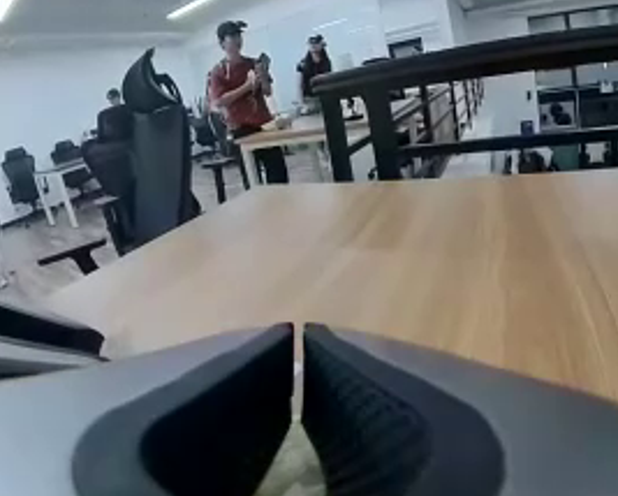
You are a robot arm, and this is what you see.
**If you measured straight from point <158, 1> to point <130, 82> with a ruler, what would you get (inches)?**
239.5 in.

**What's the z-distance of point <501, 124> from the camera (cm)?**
529.0 cm.

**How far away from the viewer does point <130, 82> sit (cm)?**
90.4 cm.

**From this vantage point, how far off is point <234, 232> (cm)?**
65.0 cm.

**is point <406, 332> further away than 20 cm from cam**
Yep.

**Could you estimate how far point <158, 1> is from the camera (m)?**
5.003 m.

